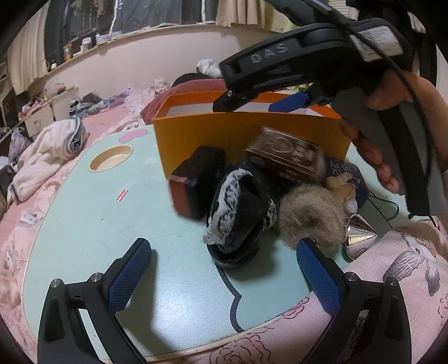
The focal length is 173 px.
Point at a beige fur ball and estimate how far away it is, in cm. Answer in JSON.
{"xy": [311, 215], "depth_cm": 9.6}
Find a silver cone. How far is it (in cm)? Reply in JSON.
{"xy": [360, 235], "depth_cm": 9.4}
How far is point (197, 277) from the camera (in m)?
0.100
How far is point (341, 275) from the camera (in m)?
0.061
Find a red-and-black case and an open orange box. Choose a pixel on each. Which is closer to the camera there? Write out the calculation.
Red-and-black case: at (196, 182), depth: about 11.7 cm
Open orange box: at (246, 131), depth: about 15.6 cm
Depths: 11.7 < 15.6
Closer: red-and-black case
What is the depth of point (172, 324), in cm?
7.5
